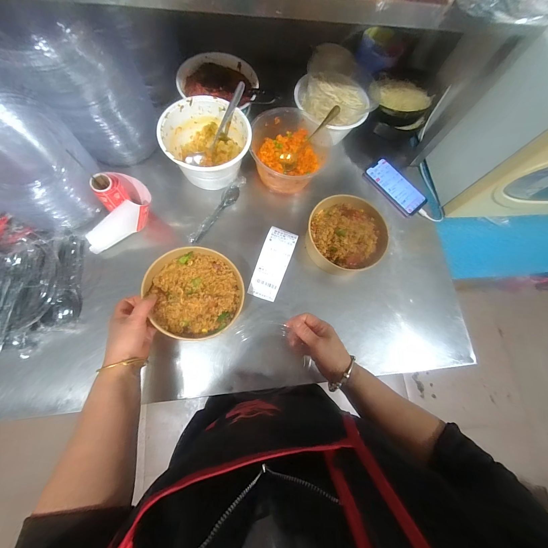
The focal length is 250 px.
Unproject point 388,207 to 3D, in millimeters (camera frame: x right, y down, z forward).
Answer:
(266, -155, 590)

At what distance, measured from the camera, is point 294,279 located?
52.4 centimetres

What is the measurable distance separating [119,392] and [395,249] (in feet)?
1.858

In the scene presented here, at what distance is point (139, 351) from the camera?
35.9 centimetres

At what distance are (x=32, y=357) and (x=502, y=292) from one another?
5.609 feet

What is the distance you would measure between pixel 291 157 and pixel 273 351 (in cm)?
41.5

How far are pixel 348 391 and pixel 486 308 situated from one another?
1.381 m

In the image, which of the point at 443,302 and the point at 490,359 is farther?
the point at 490,359

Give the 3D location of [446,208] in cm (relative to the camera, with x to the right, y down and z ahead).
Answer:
(41.0, -15.5, 60.2)

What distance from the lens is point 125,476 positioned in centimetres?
29.3

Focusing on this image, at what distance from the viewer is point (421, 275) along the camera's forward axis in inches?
21.87

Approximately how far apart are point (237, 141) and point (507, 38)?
0.477m

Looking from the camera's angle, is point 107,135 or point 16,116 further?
point 107,135

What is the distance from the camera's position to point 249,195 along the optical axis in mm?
581

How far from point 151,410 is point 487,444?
68.39 inches

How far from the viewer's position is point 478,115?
1.852 ft

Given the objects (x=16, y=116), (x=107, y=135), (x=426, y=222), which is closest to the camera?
(x=16, y=116)

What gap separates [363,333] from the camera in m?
0.520

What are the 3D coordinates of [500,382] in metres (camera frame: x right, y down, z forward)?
(1.137, 0.547, 1.277)

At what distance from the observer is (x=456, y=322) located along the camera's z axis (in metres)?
0.517

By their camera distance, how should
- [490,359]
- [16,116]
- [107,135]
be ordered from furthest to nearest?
[490,359] > [107,135] > [16,116]

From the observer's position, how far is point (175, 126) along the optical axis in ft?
1.672

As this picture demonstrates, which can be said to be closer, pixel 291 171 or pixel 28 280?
pixel 28 280
